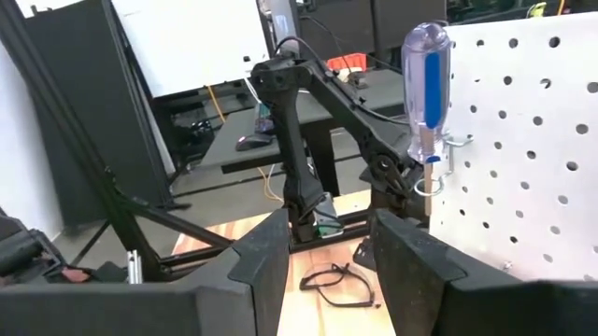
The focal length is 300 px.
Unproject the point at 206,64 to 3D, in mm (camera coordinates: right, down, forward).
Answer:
(-904, -953, 2775)

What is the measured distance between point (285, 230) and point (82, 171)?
0.616 metres

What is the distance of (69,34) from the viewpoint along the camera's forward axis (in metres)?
2.318

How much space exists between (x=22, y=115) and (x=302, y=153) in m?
2.835

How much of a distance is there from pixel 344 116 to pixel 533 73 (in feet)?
0.968

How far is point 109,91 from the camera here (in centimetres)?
244.9

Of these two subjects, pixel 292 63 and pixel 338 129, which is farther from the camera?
pixel 338 129

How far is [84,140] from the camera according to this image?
53.8cm

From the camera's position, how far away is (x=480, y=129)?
0.248 meters

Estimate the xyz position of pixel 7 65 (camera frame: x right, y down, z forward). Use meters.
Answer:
(-2.241, -0.774, 2.265)

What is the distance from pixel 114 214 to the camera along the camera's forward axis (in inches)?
23.69

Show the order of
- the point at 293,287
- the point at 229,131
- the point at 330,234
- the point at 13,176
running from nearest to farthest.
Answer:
the point at 293,287 → the point at 330,234 → the point at 229,131 → the point at 13,176

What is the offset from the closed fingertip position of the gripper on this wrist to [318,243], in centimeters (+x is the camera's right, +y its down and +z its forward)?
(2.1, 15.4, 59.1)

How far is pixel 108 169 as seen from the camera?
0.582 meters

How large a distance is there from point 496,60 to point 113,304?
0.868 feet

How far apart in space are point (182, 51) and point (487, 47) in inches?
115.83

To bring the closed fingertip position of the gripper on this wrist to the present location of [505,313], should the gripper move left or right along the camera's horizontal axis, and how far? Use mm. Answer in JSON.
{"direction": "right", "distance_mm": 19}

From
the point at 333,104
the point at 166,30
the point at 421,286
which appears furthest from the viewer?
the point at 166,30

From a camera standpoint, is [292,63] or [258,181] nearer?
[292,63]

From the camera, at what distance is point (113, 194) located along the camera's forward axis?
58.6 centimetres

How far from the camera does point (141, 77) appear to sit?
109.26 inches

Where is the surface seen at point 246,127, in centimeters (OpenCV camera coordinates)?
(-24.3, -17.2, 126.8)

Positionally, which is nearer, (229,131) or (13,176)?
(229,131)

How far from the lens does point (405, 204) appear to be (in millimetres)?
473

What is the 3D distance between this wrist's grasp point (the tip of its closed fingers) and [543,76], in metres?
0.186

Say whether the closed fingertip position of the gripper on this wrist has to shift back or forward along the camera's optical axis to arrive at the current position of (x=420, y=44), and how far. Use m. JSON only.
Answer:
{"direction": "forward", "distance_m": 0.071}

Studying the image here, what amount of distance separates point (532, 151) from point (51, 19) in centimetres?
316.0
